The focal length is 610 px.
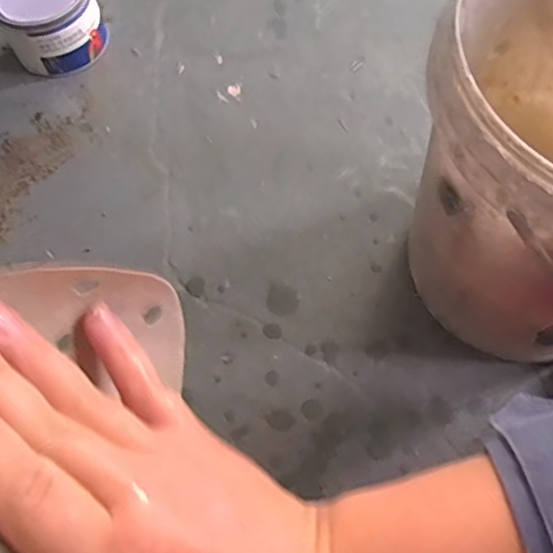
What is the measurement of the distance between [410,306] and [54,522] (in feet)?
1.878

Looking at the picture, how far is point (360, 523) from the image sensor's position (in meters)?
0.218

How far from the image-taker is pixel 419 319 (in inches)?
27.70

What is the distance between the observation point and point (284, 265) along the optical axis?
2.438 feet

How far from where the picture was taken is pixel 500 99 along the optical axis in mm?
661

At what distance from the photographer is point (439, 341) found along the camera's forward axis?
69.5 centimetres

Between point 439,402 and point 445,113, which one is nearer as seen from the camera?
point 445,113

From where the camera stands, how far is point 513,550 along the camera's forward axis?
20.2 cm

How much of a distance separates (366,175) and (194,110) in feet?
0.842

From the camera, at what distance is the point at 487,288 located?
55.4cm

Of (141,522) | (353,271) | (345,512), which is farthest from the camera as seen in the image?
(353,271)

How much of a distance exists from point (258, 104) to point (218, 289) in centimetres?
27.9

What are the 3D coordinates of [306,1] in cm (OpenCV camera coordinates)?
(4.6, -41.4, 91.5)

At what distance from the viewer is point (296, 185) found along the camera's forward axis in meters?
0.783

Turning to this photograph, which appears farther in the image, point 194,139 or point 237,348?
point 194,139

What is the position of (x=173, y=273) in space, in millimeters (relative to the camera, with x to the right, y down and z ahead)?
(-124, -4, 750)

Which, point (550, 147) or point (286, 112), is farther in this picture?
point (286, 112)

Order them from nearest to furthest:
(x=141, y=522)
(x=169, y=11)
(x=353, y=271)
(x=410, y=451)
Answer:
1. (x=141, y=522)
2. (x=410, y=451)
3. (x=353, y=271)
4. (x=169, y=11)

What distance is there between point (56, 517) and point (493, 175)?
13.17 inches

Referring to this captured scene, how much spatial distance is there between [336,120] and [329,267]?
0.216m

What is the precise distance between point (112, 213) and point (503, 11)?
0.507 m

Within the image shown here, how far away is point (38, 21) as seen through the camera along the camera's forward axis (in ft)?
2.656

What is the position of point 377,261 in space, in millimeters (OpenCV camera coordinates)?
(122, -18, 735)
